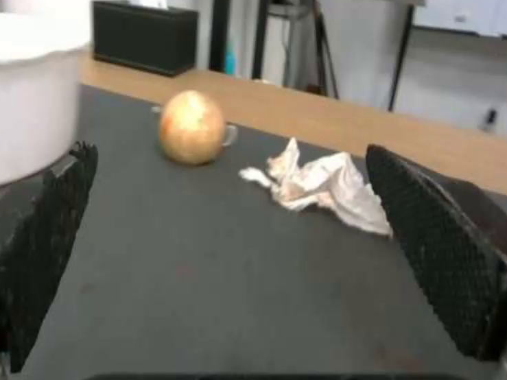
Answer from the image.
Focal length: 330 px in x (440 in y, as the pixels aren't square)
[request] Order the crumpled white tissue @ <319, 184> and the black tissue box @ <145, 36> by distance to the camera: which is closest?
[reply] Should be the crumpled white tissue.
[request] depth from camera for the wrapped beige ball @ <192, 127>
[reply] Estimated at 36.2 cm.
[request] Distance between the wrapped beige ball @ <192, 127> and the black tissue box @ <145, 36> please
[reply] approx 38.5 cm
